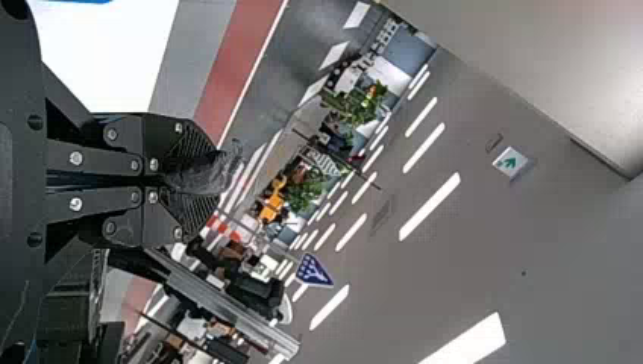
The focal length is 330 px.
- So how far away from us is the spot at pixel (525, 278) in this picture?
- That's 90.2 inches.
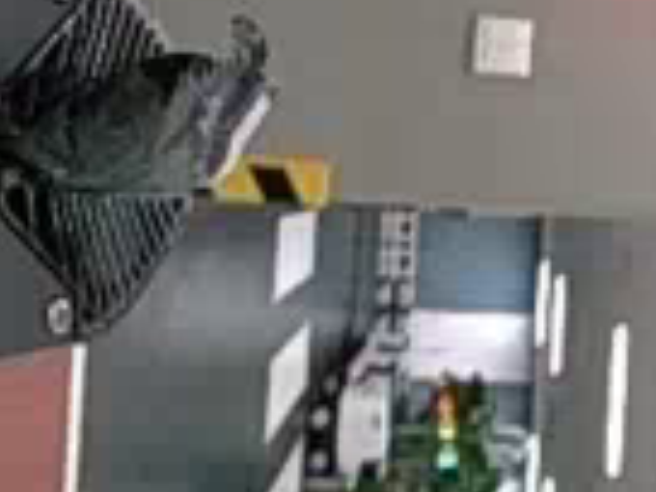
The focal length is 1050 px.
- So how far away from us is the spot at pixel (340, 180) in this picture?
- That's 90.4 inches.
